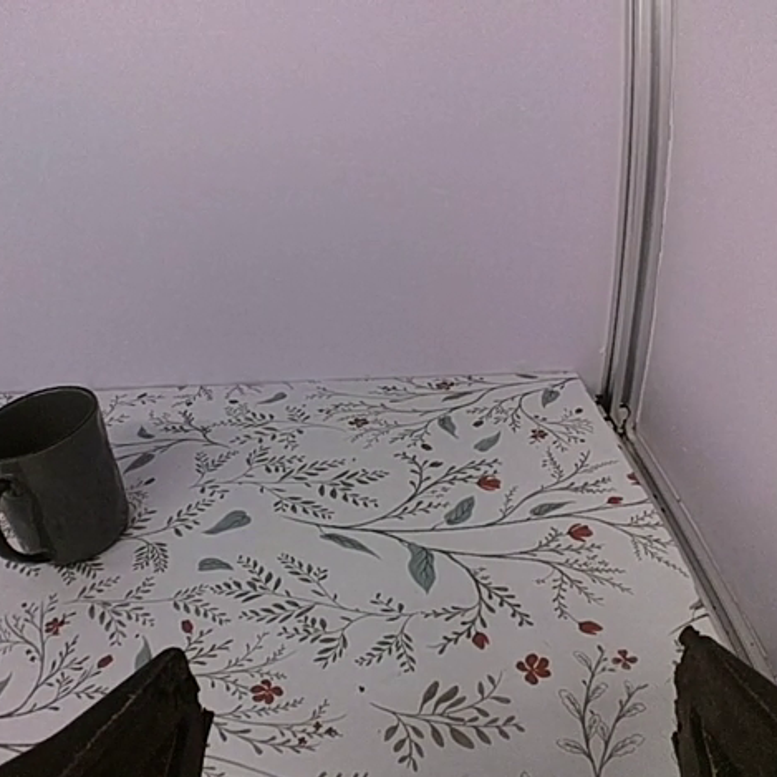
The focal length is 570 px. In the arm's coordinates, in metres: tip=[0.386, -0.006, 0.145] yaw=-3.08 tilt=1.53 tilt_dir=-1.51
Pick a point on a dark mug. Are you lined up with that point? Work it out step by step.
Dark mug: pixel (42, 454)
Going straight down, the gripper lands: below the picture
Error right in the picture ≈ -0.214 m
Error up in the picture ≈ 0.156 m
Picture right, in the arm's axes = (cos(yaw), sin(yaw)) = (cos(-3.08), sin(-3.08)) = (-0.998, -0.062)
Picture up, in the arm's axes = (-sin(yaw), cos(yaw)) = (0.062, -0.998)
Move = error right · picture right + error up · picture up = -0.214 · (-0.998, -0.062) + 0.156 · (0.062, -0.998) = (0.223, -0.142) m
Target = tip + move = (0.386, -0.006) + (0.223, -0.142) = (0.609, -0.148) m
Length of the move = √(0.223² + (-0.142)²) = 0.264 m
Lined up (within 0.02 m)? 0.264 ≥ 0.02, so no
